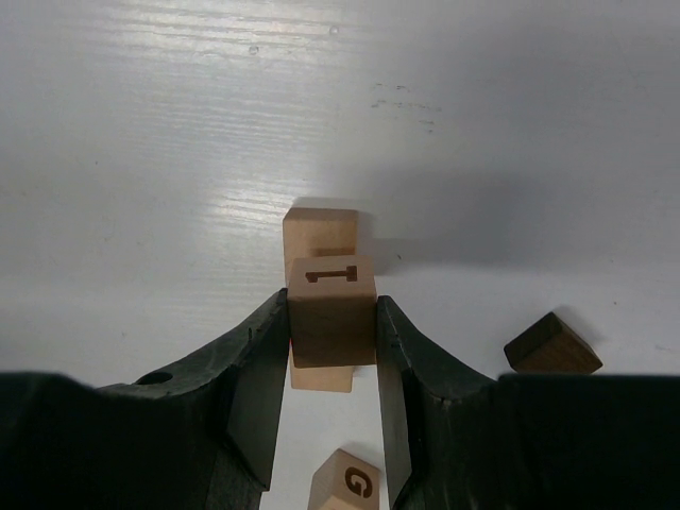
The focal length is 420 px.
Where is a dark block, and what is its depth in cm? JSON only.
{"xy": [548, 347], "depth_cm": 18.6}
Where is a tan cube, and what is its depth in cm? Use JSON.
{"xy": [345, 483], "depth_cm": 22.3}
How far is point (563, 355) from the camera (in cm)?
18.6
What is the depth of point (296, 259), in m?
0.158
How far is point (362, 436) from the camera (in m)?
0.234
